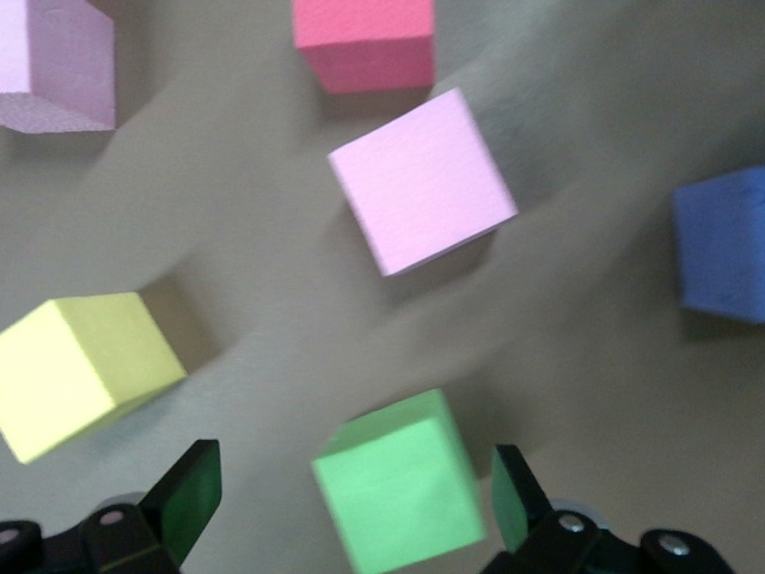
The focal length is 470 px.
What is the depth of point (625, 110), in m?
0.242
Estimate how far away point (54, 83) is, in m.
0.230
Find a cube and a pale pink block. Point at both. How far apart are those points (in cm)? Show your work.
Cube: pixel (395, 472), depth: about 20.7 cm
Pale pink block: pixel (426, 190), depth: about 19.6 cm
Offset across the image: about 12.4 cm
Depth offset = 20.7 - 19.6 = 1.1 cm
Straight-line distance = sqrt(offset across the image^2 + depth offset^2) = sqrt(12.4^2 + 1.1^2) = 12.4 cm
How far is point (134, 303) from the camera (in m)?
0.272
